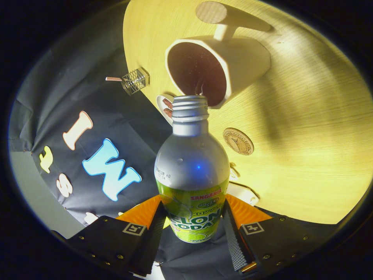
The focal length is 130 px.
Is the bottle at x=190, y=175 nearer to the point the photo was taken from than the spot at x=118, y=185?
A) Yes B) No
A) Yes
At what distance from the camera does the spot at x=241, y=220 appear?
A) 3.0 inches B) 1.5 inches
A) 3.0 inches
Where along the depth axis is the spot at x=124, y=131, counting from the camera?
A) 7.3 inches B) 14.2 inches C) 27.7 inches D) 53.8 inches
C) 27.7 inches
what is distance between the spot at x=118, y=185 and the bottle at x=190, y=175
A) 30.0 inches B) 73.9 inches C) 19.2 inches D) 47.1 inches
A) 30.0 inches
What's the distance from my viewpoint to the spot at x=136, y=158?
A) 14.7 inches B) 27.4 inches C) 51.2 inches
B) 27.4 inches
